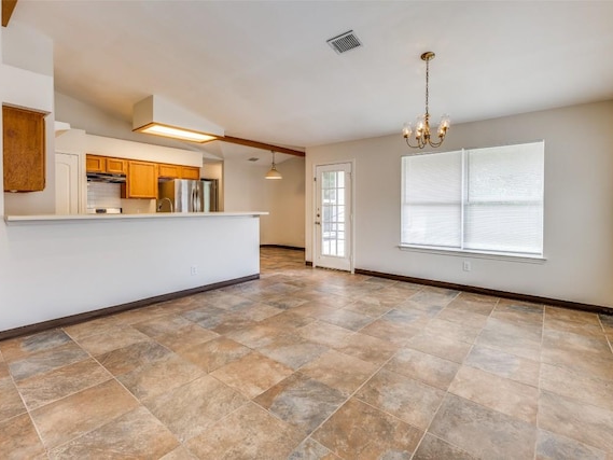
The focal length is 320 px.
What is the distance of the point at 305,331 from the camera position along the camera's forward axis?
3142 millimetres

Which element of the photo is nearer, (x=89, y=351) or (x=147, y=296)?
(x=89, y=351)

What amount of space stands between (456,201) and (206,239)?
3.67 m

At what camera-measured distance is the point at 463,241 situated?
4.81 meters

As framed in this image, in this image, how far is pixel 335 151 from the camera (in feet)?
20.1

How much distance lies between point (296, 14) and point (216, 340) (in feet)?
9.68

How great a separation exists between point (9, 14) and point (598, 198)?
638 cm

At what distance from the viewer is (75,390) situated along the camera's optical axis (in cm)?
205

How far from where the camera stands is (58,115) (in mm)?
5314

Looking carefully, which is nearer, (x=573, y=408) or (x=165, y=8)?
(x=573, y=408)

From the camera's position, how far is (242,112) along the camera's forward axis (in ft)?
16.1

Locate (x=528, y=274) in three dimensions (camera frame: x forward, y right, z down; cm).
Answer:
(430, 285, 57)

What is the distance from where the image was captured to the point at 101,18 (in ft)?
10.2

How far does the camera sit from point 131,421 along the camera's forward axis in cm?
176

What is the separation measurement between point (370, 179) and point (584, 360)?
3.76 meters

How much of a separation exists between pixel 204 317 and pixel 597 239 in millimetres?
4536

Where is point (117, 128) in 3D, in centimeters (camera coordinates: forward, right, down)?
(610, -364, -195)

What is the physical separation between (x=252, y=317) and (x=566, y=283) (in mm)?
3787

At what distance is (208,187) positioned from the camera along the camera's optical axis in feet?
26.0

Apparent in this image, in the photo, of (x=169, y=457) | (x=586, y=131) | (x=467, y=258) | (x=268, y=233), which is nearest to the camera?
(x=169, y=457)

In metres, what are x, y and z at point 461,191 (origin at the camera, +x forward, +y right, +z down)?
(4.76, 2.22, -0.56)

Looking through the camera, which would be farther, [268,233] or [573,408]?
[268,233]

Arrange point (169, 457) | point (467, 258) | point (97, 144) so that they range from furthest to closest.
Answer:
point (97, 144) → point (467, 258) → point (169, 457)
